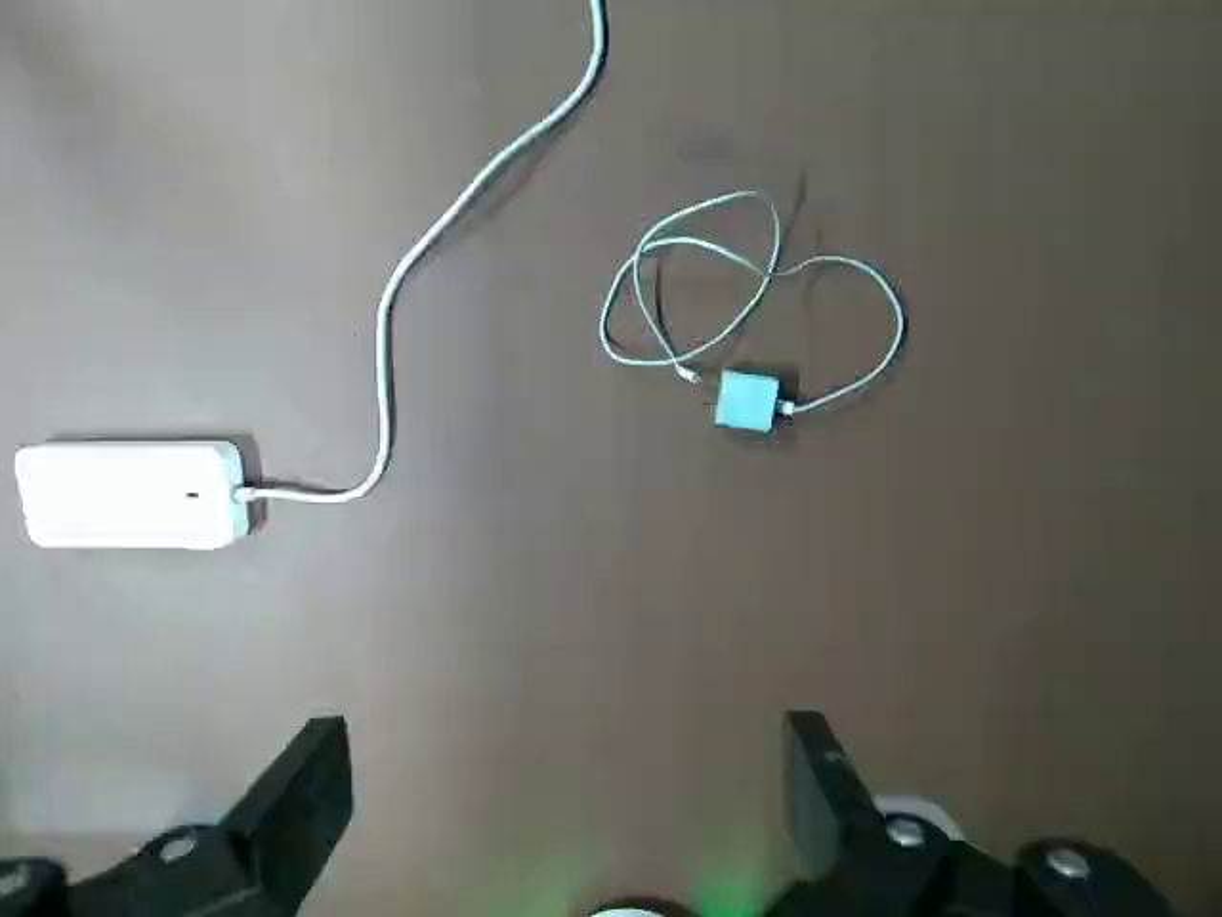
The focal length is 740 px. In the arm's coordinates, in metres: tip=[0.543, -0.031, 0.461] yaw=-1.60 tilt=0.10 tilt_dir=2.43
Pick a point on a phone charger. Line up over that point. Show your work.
Phone charger: pixel (751, 402)
Going straight down, the gripper lands at: (641, 419)
Offset right in the image: about 0.087 m
Offset up in the image: about 0.018 m
Image right, in the arm's axes = (cos(yaw), sin(yaw)) = (cos(-1.60), sin(-1.60)) = (-0.029, -1.000)
Image up, in the arm's axes = (-sin(yaw), cos(yaw)) = (1.000, -0.029)
Move = offset right * image right + offset up * image up = 0.087 * (-0.029, -1.000) + 0.018 * (1.000, -0.029) = (0.015, -0.088) m
New position = tip + move = (0.543, -0.031) + (0.015, -0.088) = (0.558, -0.119) m
Distance to move = sqrt(0.015^2 + (-0.088)^2) = 0.089 m
Lined up before moving (within 0.02 m)? 0.089 >= 0.02, so no
